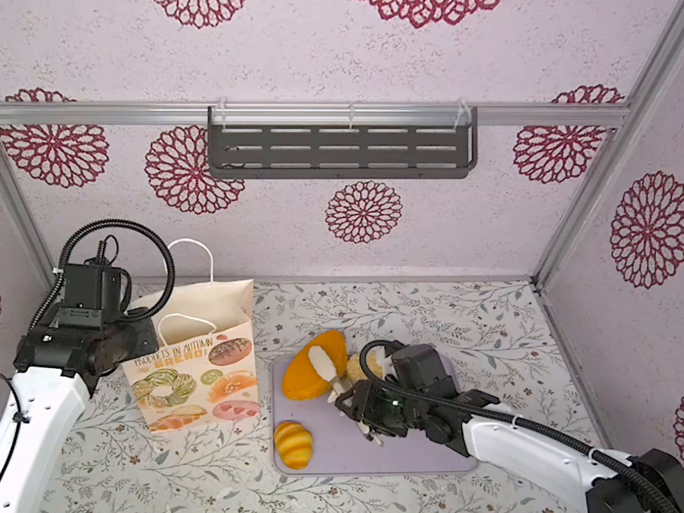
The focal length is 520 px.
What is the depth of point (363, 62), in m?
0.894
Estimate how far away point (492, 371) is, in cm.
107.8
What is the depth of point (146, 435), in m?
0.982
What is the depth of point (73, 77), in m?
0.909
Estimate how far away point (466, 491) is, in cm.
91.5
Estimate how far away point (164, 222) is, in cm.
115.4
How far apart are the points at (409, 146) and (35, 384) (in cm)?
76.7
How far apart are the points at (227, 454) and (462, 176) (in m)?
0.671
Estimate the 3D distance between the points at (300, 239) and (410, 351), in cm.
55.8
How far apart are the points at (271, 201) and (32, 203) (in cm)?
51.1
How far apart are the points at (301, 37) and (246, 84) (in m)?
0.123
